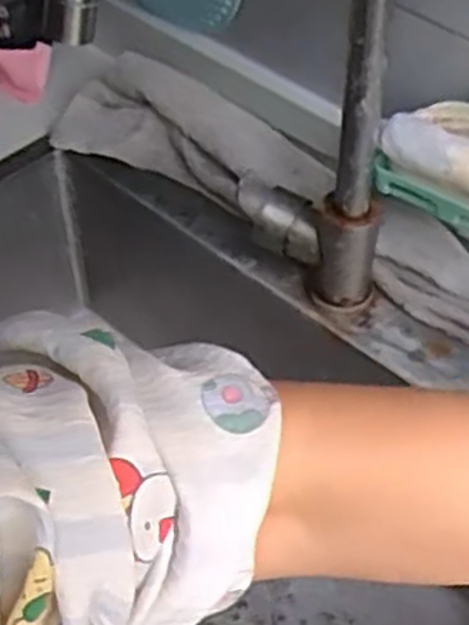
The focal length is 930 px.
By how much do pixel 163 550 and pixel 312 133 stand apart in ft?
1.79

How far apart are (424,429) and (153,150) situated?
0.52 m

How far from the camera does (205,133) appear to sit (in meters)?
0.73

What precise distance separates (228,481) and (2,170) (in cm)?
60.1

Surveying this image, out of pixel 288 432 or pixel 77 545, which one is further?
pixel 288 432

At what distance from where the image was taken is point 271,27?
0.75m

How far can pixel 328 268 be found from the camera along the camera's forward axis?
63.5 centimetres

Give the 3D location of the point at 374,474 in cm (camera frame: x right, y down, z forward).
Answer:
(4.3, 5.0, 28.3)

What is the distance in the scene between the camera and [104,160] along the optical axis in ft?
2.50

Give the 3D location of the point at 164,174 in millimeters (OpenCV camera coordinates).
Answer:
(-56, -111, 754)

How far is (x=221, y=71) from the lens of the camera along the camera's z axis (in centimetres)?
77.0

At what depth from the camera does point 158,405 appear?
0.26 m

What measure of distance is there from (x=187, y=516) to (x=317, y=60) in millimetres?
593

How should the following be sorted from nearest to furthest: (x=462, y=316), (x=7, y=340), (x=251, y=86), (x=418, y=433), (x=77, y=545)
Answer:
1. (x=77, y=545)
2. (x=7, y=340)
3. (x=418, y=433)
4. (x=462, y=316)
5. (x=251, y=86)

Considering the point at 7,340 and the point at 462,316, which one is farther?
the point at 462,316

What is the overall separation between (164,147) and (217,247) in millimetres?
108

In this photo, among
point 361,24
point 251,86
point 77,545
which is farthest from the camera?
point 251,86

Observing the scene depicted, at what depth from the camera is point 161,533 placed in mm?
238

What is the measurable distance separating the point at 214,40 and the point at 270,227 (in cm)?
20.9

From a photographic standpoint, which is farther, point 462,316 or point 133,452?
point 462,316

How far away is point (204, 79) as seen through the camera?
77.5 centimetres

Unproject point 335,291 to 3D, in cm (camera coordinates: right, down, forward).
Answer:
(7.0, -1.5, 64.1)

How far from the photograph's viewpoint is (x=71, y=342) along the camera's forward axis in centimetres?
25.0
